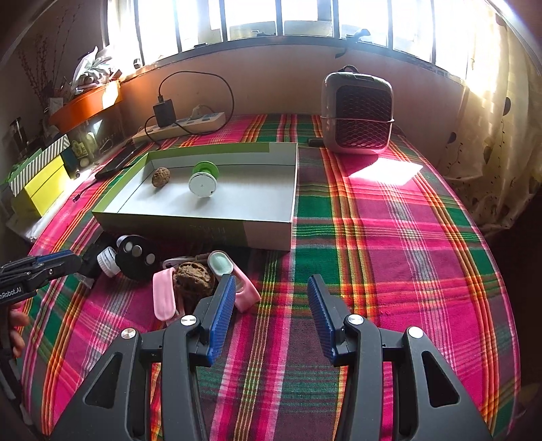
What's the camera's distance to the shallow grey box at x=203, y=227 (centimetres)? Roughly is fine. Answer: 17 centimetres.
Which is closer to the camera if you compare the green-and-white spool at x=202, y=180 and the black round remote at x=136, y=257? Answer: Should be the black round remote.
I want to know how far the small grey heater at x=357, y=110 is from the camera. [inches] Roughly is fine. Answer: Maybe 10 inches.
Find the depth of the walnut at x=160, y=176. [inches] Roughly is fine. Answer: The camera is 10 inches from the walnut at x=160, y=176.
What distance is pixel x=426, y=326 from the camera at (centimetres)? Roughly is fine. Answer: It's 12 centimetres away.
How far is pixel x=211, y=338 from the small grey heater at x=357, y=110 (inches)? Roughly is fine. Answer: It's about 12 inches.
